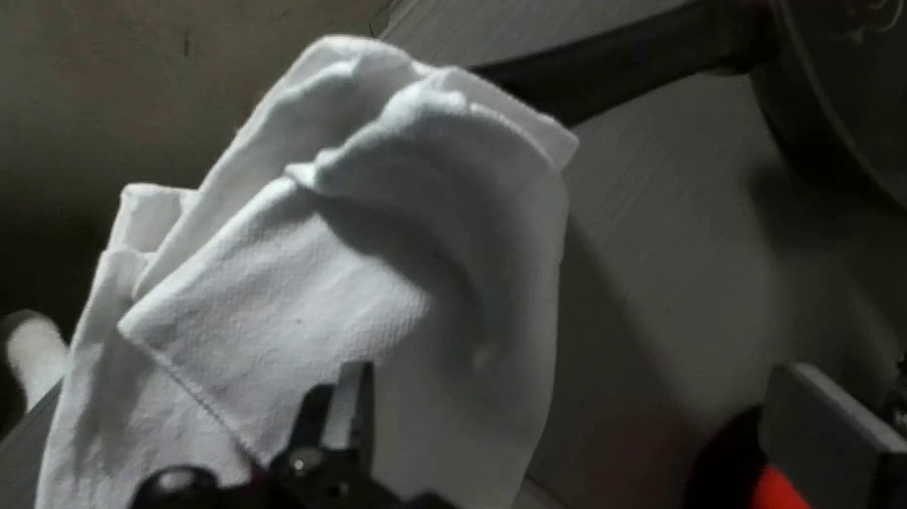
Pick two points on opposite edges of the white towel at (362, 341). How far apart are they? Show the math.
Real size ~ 15.0 cm
Endpoints: (84, 312), (552, 361)
Apparent size = sqrt((552 - 84)**2 + (361 - 312)**2) = 471 px
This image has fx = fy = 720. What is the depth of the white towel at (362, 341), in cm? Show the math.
Distance from the camera = focal length * real size / apparent size = 720 * 15.0 / 471 = 22.9 cm
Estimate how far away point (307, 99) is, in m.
0.19
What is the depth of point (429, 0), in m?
0.29
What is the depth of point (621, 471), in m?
0.33
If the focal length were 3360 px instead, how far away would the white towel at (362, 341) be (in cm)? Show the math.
Distance from the camera = focal length * real size / apparent size = 3360 * 15.0 / 471 = 107.0 cm
